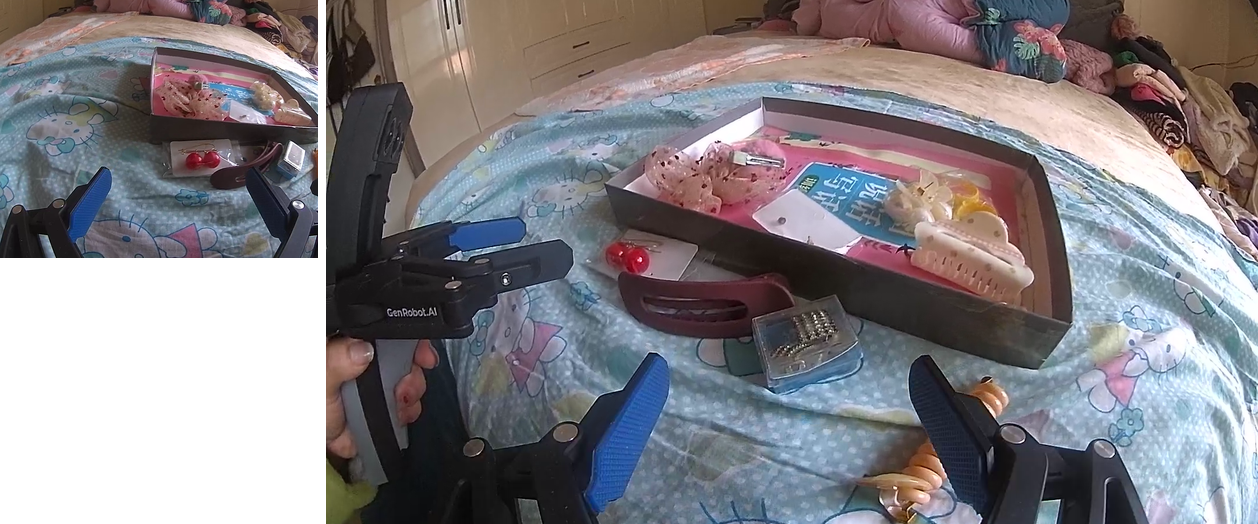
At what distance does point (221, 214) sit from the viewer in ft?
0.43

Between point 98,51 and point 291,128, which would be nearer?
point 291,128

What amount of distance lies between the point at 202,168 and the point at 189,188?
2.4cm

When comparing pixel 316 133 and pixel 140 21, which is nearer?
pixel 316 133

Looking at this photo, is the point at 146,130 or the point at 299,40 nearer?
the point at 146,130

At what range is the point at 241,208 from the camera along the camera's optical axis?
5.26 inches

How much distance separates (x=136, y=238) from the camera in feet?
0.38

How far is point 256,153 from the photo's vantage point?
0.612 feet

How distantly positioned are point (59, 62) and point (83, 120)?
0.21 meters

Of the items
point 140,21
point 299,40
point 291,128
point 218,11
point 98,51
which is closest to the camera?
point 291,128

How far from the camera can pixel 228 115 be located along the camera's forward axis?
0.21m

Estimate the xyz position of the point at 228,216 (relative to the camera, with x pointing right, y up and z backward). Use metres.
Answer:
(0.061, -0.082, -0.130)

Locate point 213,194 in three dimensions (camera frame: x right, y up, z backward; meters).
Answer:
(0.050, -0.062, -0.144)

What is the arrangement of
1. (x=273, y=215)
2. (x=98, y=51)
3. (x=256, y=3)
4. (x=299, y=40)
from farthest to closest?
1. (x=256, y=3)
2. (x=299, y=40)
3. (x=98, y=51)
4. (x=273, y=215)

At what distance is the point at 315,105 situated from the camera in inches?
11.14

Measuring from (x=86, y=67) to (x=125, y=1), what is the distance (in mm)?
1134

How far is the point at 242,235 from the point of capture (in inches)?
4.63

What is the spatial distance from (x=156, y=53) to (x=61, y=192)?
0.30m

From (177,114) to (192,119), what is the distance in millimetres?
37

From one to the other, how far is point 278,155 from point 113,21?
0.97 m

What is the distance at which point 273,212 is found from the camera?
0.06m

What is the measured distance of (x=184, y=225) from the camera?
126 mm

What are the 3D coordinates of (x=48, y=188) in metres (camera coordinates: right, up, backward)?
(-0.110, -0.058, -0.131)
